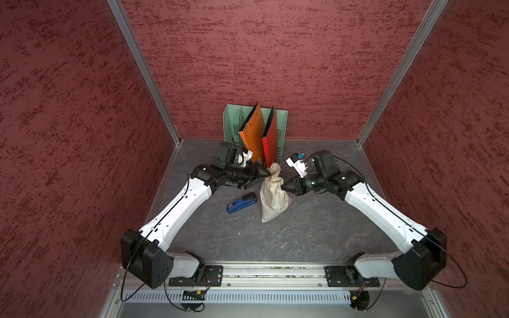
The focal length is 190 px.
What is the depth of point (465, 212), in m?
0.634
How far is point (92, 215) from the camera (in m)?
0.642
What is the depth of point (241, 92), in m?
1.005
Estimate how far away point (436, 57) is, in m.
0.742
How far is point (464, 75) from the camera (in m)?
0.640
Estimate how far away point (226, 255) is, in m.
0.812
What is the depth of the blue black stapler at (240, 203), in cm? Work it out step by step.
True size ≈ 15.4 cm
Endpoints: (226, 210), (255, 196)
Apparent size = √((255 − 226)² + (210 − 196)²) = 32 px
Depth = focal length × true size / apparent size = 190 × 15.4 / 32 = 91.4 cm
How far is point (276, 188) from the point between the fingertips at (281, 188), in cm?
2.3
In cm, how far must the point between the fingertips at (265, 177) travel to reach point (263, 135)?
19.4
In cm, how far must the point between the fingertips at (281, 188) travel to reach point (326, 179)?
20.3
